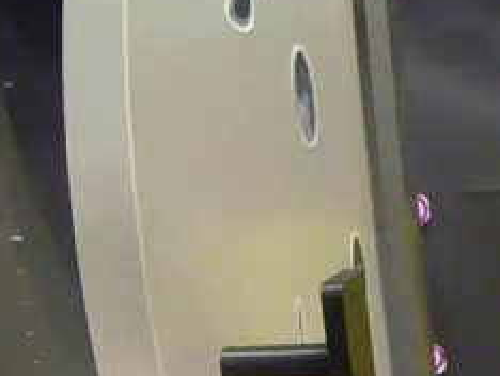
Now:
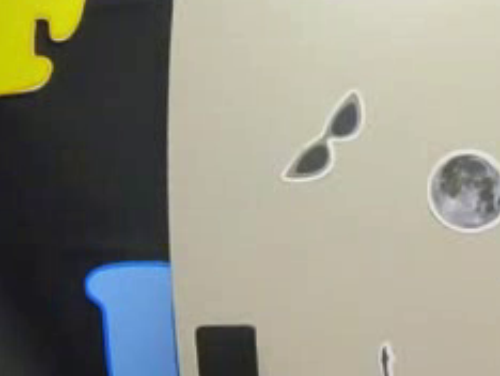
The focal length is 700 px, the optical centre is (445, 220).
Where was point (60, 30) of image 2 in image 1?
out of view
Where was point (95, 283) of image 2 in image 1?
out of view
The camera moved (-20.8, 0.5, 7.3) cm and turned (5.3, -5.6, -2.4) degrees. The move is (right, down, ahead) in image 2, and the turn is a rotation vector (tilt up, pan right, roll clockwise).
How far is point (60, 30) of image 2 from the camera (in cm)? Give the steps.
In image 1: out of view, so can't triangulate
Depth: about 87.1 cm
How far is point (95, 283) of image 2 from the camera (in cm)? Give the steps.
In image 1: out of view, so can't triangulate
Depth: about 86.1 cm
